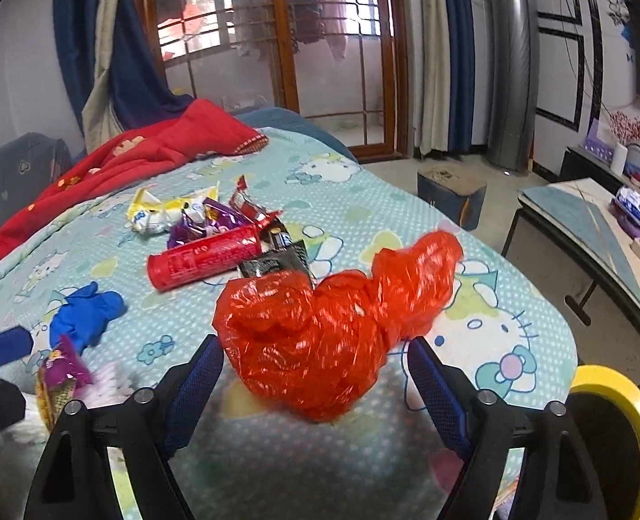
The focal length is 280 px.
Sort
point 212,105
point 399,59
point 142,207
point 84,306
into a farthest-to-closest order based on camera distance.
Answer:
point 399,59 > point 212,105 > point 142,207 > point 84,306

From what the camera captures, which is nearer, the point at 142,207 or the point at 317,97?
the point at 142,207

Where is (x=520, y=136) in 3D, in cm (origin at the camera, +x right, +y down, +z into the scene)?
(152.9, -95.7, 153.5)

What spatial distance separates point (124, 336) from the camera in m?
0.164

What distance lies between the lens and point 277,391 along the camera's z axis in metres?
0.097

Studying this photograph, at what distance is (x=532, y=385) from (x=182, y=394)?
172mm

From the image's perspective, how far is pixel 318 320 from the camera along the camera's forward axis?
10.6 cm

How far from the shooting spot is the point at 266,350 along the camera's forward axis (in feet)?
0.332

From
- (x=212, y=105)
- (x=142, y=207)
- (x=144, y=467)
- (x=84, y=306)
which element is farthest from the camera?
(x=212, y=105)

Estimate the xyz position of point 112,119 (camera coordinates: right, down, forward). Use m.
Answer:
(-0.948, -0.657, 0.874)

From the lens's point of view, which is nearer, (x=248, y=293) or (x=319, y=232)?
(x=248, y=293)

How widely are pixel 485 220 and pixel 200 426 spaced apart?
4.927 feet

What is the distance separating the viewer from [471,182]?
107.2 cm

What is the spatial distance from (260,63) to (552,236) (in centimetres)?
175.5

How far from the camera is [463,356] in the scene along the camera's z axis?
5.24 inches

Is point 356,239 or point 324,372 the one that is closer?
point 324,372

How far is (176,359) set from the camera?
150mm

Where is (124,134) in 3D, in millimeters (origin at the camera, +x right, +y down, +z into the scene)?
(-478, -315, 502)

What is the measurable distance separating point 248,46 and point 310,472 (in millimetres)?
1911

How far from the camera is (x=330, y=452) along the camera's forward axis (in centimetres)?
10.2

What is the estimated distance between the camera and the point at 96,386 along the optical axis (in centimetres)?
9.6

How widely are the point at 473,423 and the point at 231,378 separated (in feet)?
0.406

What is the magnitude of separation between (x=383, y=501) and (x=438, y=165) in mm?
1395
